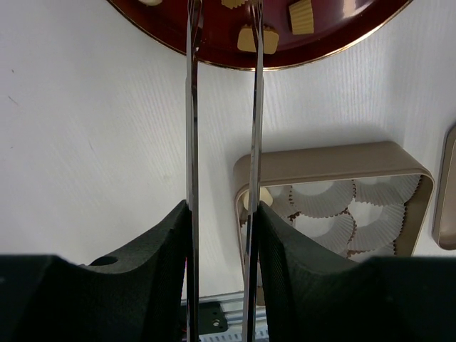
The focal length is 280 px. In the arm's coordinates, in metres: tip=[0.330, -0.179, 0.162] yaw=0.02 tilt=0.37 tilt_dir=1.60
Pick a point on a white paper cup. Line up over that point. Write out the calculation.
White paper cup: at (320, 199)
Going straight down, the gripper lands at: (224, 119)
Error right in the picture ≈ 0.108 m
Error up in the picture ≈ -0.087 m
Picture right, in the arm's axes = (cos(yaw), sin(yaw)) = (cos(0.02), sin(0.02)) = (1.000, 0.020)
Picture up, in the arm's axes = (-sin(yaw), cos(yaw)) = (-0.020, 1.000)
Move = error right × picture right + error up × picture up = 0.108 × (1.000, 0.020) + (-0.087) × (-0.020, 1.000) = (0.110, -0.085) m
Target = tip + move = (0.330, -0.179) + (0.110, -0.085) = (0.440, -0.264) m
Distance to move = √(0.110² + (-0.085)²) = 0.139 m
Lined up before the move (within 0.02 m)? 0.139 ≥ 0.02, so no
